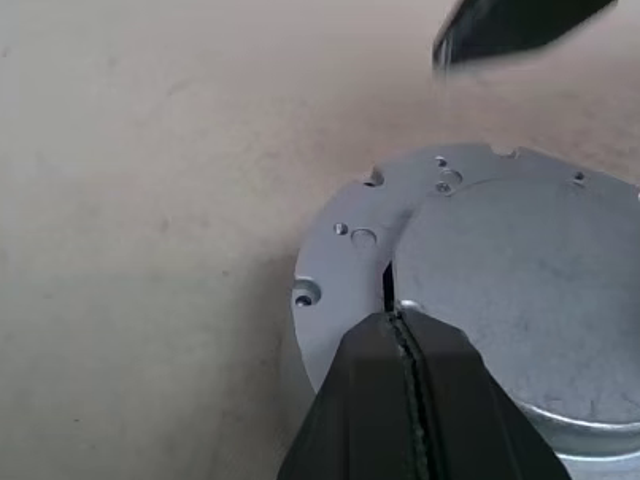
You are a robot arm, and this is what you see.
Let me know whether the spot at [454, 477] is farther from the camera than 5.2 inches. (Y/N)
N.
Estimate depth: the spot at [547, 204]. [inches] Digits only.
5.2
Distance between the spot at [221, 342] and the spot at [129, 445] please
[inches] Digits only.
1.2
depth from camera for the spot at [221, 342]
[inches] Digits only.
5.4
Am I right that the spot at [613, 99] is closer to the camera than the spot at [239, 399], or not? (Y/N)
N.
Can you tell how far the spot at [129, 445] is from the camera (inches)? Digits only.
4.6
